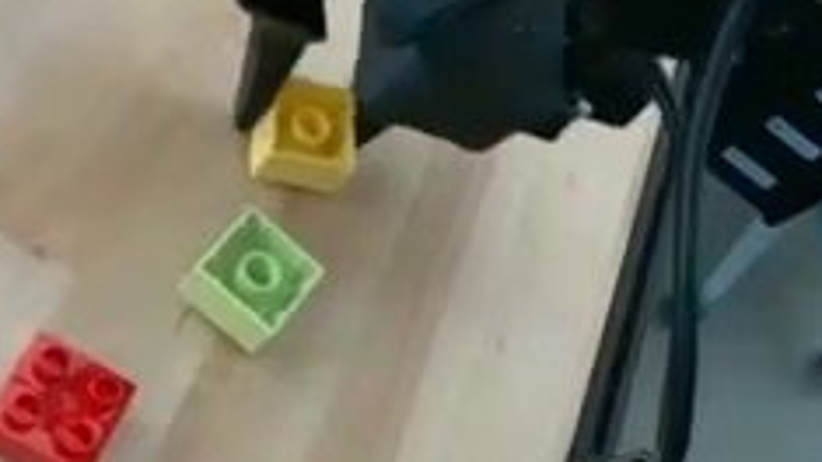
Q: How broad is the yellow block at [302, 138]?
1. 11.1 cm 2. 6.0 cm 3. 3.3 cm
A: 3. 3.3 cm
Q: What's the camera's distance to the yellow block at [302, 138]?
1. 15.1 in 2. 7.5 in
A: 1. 15.1 in
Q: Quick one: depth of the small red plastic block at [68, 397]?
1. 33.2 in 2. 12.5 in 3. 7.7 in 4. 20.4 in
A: 2. 12.5 in
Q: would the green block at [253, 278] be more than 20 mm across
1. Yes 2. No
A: 1. Yes
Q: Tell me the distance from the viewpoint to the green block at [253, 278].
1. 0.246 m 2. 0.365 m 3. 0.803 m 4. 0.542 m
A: 2. 0.365 m
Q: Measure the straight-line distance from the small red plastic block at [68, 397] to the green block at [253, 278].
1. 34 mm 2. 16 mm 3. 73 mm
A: 3. 73 mm
